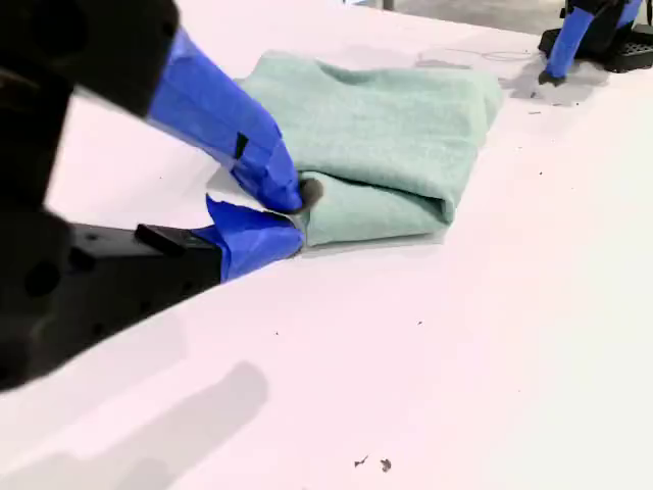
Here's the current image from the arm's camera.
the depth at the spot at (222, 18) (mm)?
515mm.
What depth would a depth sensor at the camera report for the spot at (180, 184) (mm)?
229mm.
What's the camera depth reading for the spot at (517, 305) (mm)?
152mm.
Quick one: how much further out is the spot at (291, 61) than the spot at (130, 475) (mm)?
145mm.
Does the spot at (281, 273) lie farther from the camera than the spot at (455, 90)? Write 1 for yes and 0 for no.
0
